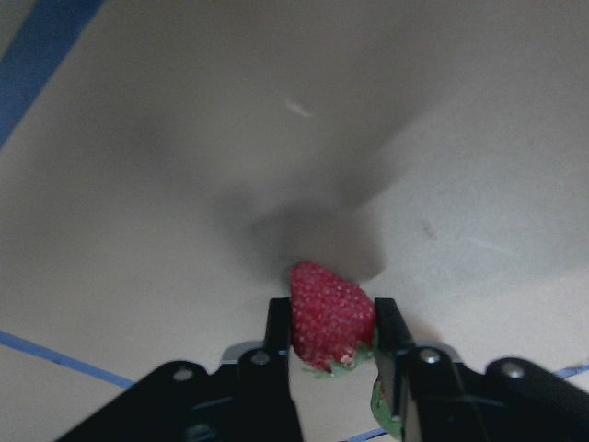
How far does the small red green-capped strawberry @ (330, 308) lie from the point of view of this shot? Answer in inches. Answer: The small red green-capped strawberry @ (330, 308) sits about 5.5in away.
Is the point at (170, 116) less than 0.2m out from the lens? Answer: yes
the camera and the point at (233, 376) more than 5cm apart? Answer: yes
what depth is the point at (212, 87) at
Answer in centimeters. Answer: 10.6cm or so.
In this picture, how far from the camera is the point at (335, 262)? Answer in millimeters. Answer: Estimated at 150mm.
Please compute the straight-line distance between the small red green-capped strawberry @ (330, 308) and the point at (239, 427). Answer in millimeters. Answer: It's about 65mm.
